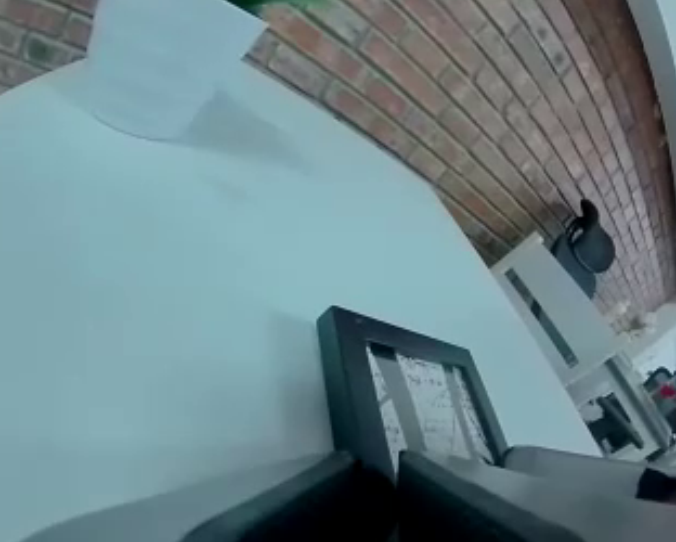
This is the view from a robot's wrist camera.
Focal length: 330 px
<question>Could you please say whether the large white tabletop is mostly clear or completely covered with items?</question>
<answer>It is mostly clear.</answer>
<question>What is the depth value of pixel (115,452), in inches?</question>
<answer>Somewhere near 3.2 in.</answer>
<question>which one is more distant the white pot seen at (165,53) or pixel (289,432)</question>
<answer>The white pot seen at (165,53).</answer>
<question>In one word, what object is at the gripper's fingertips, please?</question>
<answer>Frame</answer>
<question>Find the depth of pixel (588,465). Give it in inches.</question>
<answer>Approximately 4.4 in.</answer>
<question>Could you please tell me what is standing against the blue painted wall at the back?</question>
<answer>The wall is brick, not blue-painted.</answer>
